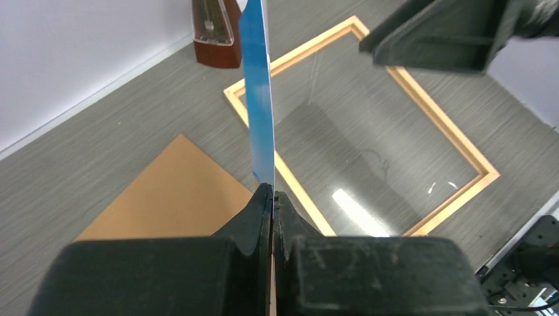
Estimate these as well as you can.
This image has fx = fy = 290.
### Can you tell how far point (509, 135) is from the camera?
I'd estimate 569 mm.

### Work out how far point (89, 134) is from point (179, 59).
I get 236 mm.

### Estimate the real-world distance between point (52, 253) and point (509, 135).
Best guess: 891 mm.

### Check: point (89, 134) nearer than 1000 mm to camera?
Yes.

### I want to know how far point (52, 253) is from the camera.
Point (52, 253) sits about 492 mm away.

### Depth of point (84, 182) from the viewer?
Maybe 529 mm.

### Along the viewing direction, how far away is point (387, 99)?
Around 588 mm.

